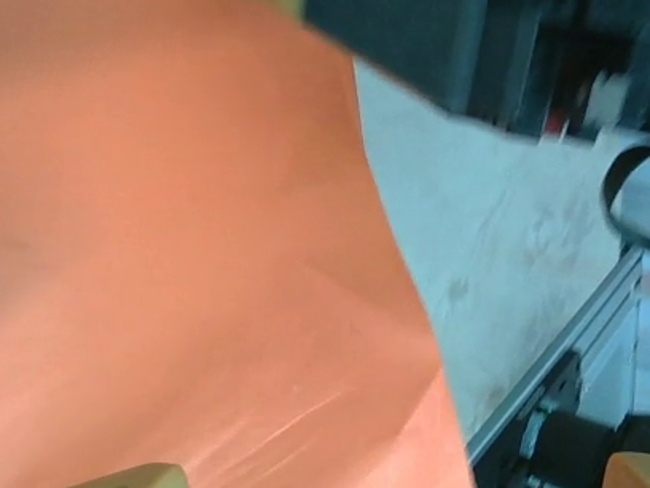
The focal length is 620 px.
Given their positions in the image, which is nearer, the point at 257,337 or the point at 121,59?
the point at 121,59

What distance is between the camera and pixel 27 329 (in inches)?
4.94

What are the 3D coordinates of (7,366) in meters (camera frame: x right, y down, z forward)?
(-0.060, 0.023, 0.124)

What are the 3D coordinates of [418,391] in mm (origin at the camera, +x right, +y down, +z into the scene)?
(30, 47, 196)

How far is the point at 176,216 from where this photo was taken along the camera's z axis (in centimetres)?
14.6

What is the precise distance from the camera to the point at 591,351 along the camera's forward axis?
60.8 cm

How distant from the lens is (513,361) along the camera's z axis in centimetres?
46.9

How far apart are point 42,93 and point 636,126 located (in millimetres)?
118

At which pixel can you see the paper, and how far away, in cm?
(123, 244), 13.8 cm

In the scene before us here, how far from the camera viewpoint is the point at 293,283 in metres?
0.17

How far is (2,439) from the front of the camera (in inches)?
4.91

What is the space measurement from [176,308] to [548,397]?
1.474ft

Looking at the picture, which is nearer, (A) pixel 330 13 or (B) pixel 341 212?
(A) pixel 330 13

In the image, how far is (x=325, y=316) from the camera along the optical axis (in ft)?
0.59

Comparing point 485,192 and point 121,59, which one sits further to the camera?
point 485,192

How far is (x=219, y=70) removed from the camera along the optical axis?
146mm

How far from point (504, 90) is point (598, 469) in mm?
419

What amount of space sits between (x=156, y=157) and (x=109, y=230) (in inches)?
0.74
